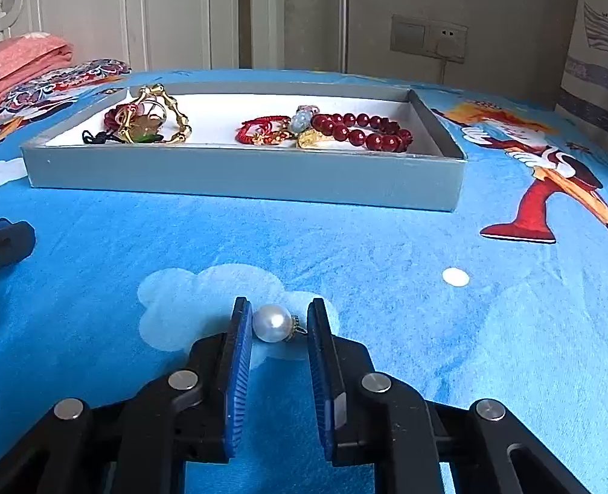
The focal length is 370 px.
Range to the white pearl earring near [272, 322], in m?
Roughly 0.123 m.
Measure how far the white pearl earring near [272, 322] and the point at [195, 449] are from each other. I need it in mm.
Roughly 62 mm.
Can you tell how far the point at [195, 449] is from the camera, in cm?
Roughly 6.4 cm.
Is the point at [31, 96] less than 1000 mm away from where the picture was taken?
Yes.
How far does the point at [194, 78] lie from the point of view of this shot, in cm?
Roughly 47.7 cm.
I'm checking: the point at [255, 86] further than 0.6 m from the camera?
No.
